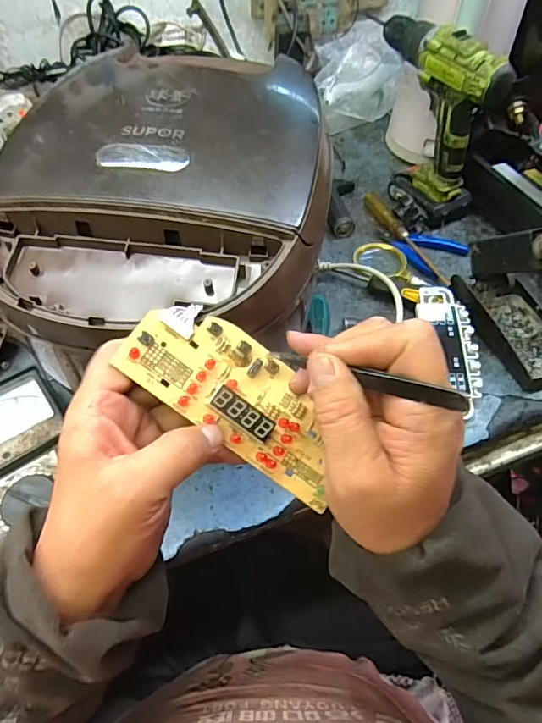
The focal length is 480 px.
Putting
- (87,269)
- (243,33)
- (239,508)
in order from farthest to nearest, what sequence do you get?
(243,33)
(239,508)
(87,269)

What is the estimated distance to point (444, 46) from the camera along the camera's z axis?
0.557m

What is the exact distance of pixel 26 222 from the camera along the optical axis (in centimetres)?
33.1

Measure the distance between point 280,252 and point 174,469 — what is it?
15.6cm

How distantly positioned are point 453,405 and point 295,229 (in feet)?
0.560

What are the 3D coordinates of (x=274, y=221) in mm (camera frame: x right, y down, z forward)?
(3, -94, 320)

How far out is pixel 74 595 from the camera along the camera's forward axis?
232 mm

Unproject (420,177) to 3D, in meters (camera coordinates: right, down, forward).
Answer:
(0.215, -0.264, 0.684)

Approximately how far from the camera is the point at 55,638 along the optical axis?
21.5 centimetres

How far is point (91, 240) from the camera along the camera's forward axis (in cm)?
33.2

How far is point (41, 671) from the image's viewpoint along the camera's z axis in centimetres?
23.4

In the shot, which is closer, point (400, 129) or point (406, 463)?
point (406, 463)

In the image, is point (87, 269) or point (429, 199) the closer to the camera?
point (87, 269)

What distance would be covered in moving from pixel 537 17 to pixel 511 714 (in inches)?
54.12

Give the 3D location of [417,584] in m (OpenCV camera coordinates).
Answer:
(0.074, 0.112, 0.239)

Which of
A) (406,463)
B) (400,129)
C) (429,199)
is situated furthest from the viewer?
(400,129)

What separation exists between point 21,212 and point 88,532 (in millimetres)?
228

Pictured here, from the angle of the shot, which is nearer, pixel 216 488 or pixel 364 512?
pixel 364 512

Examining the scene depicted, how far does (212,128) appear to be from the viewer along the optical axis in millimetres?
350

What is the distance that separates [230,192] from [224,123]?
0.232 ft

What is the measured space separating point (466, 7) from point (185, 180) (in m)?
0.489

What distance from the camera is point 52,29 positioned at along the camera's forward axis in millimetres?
767

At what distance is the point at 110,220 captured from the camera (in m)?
0.324
